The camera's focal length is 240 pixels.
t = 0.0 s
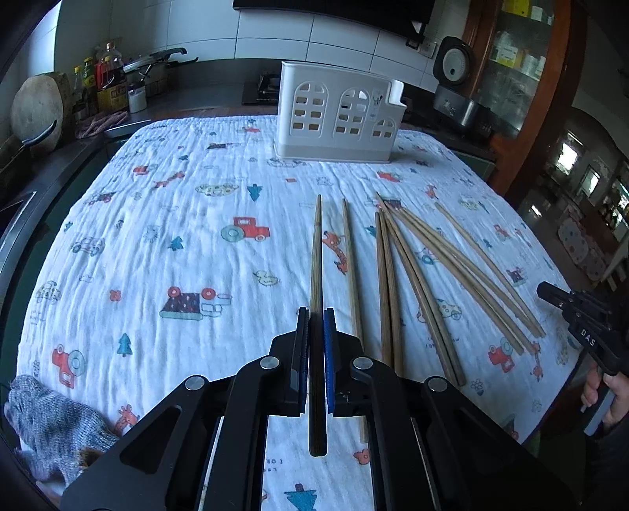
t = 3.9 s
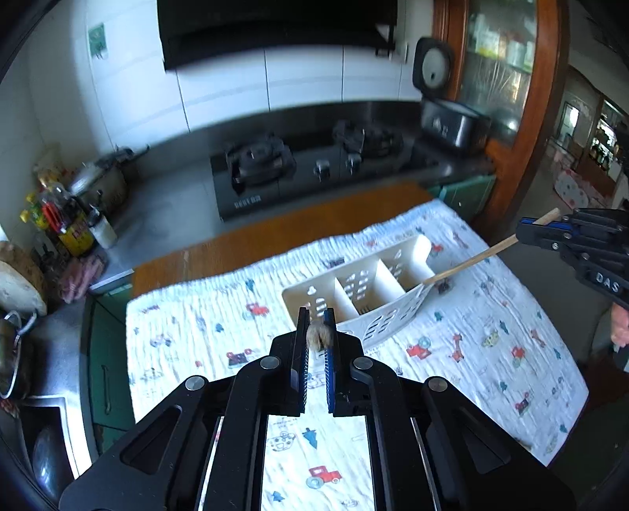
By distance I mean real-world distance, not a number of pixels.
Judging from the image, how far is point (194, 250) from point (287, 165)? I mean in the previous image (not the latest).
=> 0.186m
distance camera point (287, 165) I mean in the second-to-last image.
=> About 0.323m from the camera.
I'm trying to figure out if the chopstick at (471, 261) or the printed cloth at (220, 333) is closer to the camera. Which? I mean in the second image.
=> The chopstick is nearer.
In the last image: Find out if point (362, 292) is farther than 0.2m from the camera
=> Yes
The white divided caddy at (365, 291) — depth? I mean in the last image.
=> That's 0.330m.
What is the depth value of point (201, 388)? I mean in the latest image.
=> Approximately 0.061m.
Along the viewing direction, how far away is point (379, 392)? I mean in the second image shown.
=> About 0.062m from the camera.
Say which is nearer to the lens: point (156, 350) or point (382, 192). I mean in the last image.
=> Pretty sure it's point (156, 350).
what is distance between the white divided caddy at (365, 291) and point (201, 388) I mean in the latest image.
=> Approximately 0.288m.
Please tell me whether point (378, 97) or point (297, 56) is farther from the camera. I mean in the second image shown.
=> Point (378, 97) lies farther out.
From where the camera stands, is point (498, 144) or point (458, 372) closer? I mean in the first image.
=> Point (458, 372), I think.
